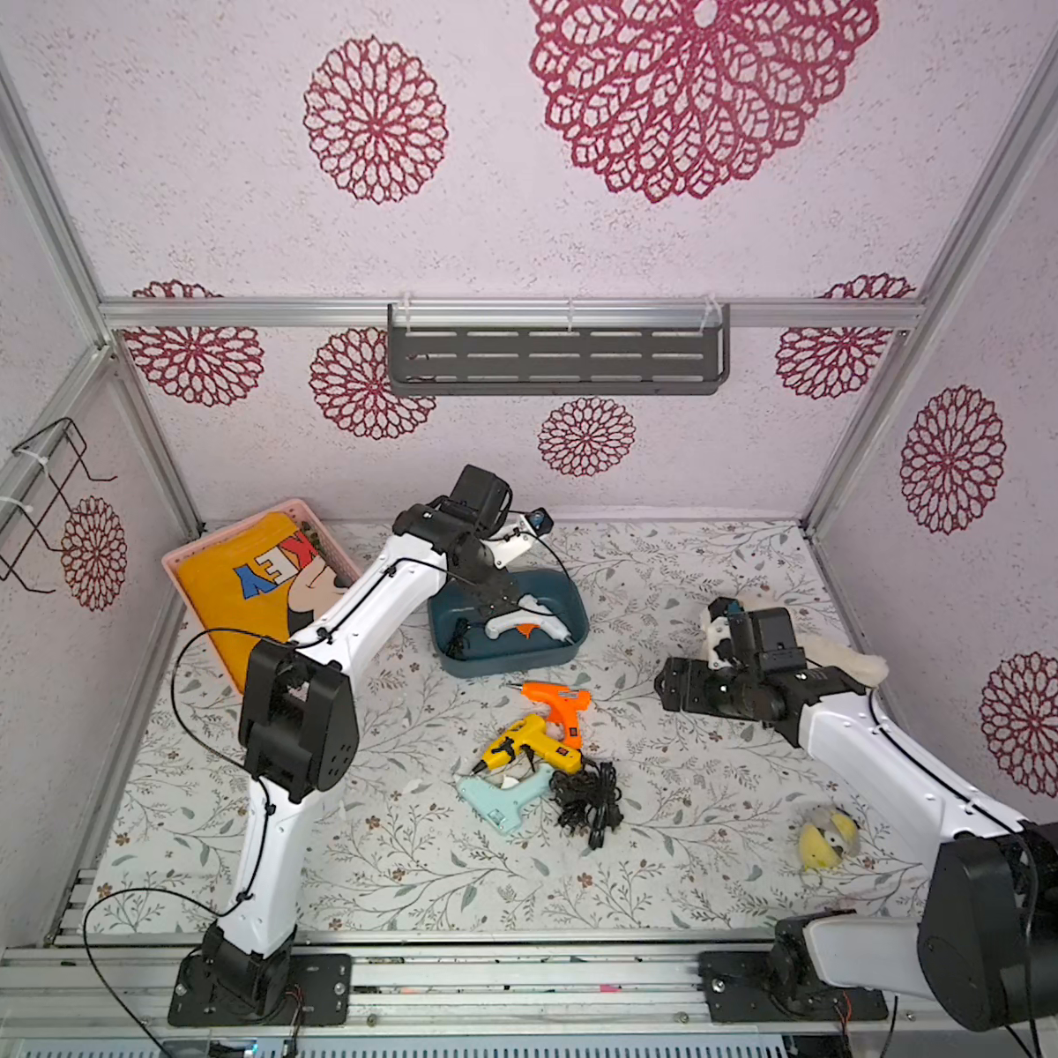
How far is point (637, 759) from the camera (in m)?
0.944
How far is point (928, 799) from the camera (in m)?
0.482
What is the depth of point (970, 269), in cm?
88.6
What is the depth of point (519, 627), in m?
1.071
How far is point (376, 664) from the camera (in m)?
1.050
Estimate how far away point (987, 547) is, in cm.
88.0
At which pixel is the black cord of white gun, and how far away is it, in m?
(456, 651), 1.026 m
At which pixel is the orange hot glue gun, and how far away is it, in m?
(564, 704), 0.979 m
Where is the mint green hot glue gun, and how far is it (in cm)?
(501, 806), 87.8 cm
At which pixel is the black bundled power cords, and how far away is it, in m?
(588, 800), 0.874 m
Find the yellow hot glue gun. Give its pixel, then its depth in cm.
(529, 734), 94.0 cm
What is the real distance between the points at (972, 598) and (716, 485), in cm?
45.6
